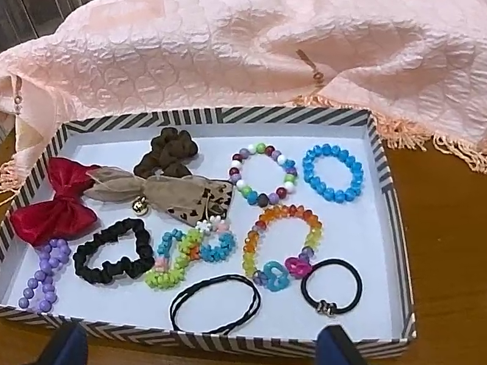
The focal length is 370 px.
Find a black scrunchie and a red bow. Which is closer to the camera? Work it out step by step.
Black scrunchie: pixel (105, 274), depth ≈ 28.6 cm
Red bow: pixel (64, 216), depth ≈ 32.6 cm
Depths: 28.6 < 32.6
Closer: black scrunchie
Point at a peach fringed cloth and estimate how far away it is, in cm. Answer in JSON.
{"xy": [237, 13], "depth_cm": 36.2}
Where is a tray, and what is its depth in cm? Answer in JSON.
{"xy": [362, 233], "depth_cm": 27.7}
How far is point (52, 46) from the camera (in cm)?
39.0
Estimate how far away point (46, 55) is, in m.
0.398
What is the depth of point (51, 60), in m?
0.402
